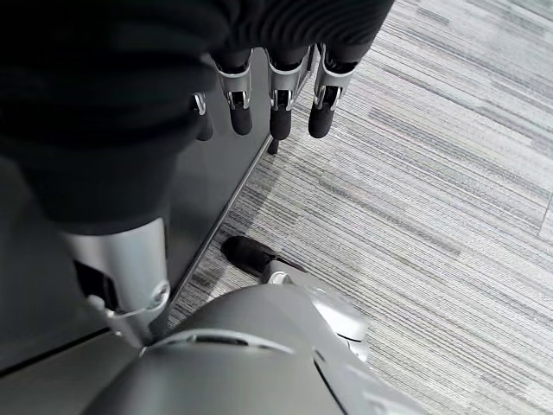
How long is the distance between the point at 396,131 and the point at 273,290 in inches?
22.88

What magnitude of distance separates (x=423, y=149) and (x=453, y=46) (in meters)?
0.30

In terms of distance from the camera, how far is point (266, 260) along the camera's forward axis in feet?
1.76

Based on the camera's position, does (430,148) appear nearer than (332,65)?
No

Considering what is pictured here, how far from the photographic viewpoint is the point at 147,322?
0.275 feet

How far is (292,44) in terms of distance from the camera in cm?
8.0

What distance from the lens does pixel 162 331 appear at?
0.10 metres

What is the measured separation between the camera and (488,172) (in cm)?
58.7

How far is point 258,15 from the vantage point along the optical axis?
69mm

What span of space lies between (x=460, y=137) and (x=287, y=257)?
0.47 meters

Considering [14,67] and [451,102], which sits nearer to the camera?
[14,67]

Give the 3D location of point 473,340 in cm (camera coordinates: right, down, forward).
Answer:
(40.3, 22.9, 52.0)

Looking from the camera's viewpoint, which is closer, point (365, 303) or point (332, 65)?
point (332, 65)

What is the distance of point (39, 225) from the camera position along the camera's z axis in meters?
0.14

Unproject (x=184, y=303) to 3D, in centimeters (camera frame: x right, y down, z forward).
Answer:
(-16.2, 17.1, 56.4)

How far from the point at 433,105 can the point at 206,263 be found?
2.065 ft

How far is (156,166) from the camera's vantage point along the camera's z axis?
0.199 feet

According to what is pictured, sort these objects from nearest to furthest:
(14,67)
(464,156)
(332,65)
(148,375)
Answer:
(14,67)
(148,375)
(332,65)
(464,156)

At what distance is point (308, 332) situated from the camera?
150 mm

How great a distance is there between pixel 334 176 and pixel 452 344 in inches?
15.70

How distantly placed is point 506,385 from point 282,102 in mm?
677

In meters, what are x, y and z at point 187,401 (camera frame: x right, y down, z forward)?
(-0.022, 0.053, 0.080)

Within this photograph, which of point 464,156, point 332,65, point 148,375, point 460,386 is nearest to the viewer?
point 148,375
